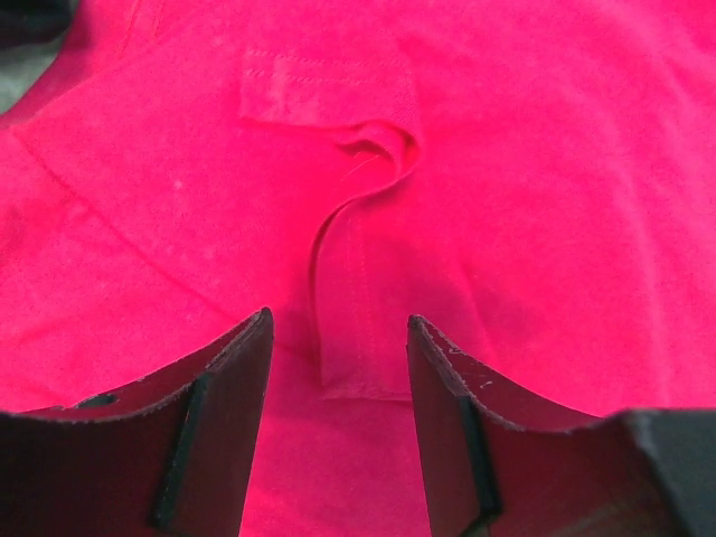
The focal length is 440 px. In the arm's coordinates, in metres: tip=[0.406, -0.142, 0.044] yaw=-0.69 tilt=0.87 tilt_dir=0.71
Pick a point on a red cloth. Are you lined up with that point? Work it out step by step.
Red cloth: pixel (537, 168)
Going straight down, the gripper lands at: (329, 314)
Offset right in the image ≈ 0.086 m
Offset up in the image ≈ 0.061 m
Image right, in the arm's axes = (cos(yaw), sin(yaw)) = (cos(-0.69), sin(-0.69)) = (0.771, -0.637)
Image up, in the arm's axes = (-sin(yaw), cos(yaw)) = (0.637, 0.771)
Move = offset right × image right + offset up × image up = 0.086 × (0.771, -0.637) + 0.061 × (0.637, 0.771) = (0.105, -0.008) m
Goal = tip + move = (0.406, -0.142) + (0.105, -0.008) = (0.511, -0.150) m
Length of the move = √(0.105² + (-0.008)²) = 0.105 m
Lined up (within 0.02 m)? 0.105 ≥ 0.02, so no
